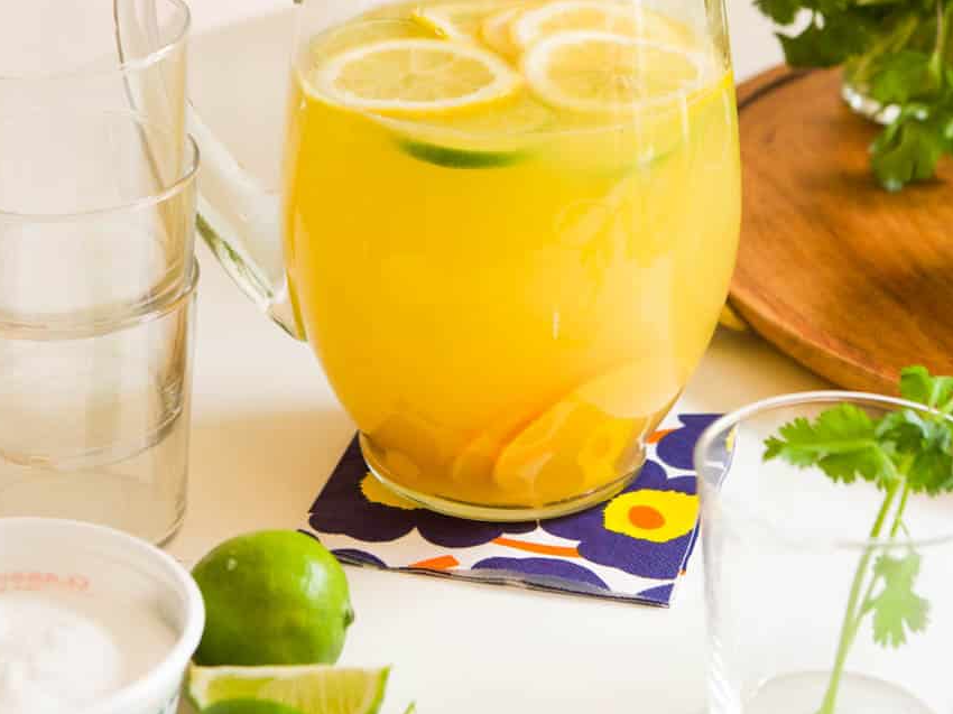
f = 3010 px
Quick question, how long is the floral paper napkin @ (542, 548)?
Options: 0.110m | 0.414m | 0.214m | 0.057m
0.110m
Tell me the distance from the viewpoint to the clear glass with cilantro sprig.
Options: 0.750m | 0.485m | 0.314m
0.750m
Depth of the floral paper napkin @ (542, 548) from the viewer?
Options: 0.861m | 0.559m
0.861m
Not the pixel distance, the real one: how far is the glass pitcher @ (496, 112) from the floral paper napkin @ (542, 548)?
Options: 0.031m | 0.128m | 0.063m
0.128m
